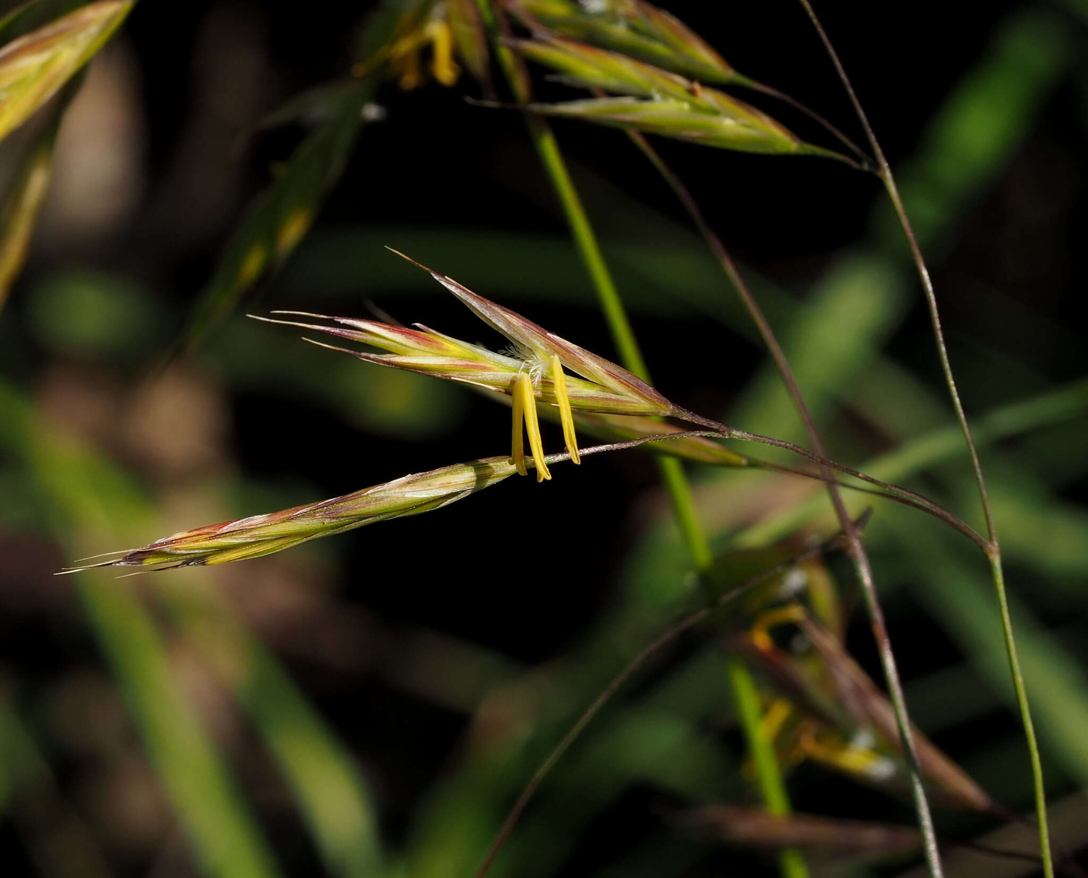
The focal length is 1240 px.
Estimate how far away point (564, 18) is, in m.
0.061
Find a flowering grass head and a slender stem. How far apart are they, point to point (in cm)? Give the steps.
Flowering grass head: pixel (315, 519), depth ≈ 5.0 cm
Slender stem: pixel (813, 117), depth ≈ 5.5 cm
Difference across the image ≈ 2.7 cm
Depth difference = 5.5 − 5.0 = 0.5 cm
Straight-line distance = √(difference across the image² + depth difference²) = √(2.7² + 0.5²) = 2.7 cm
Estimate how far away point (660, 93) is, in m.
0.059
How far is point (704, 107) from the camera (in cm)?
5.8
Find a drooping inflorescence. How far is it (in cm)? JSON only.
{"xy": [507, 368], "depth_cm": 5.0}
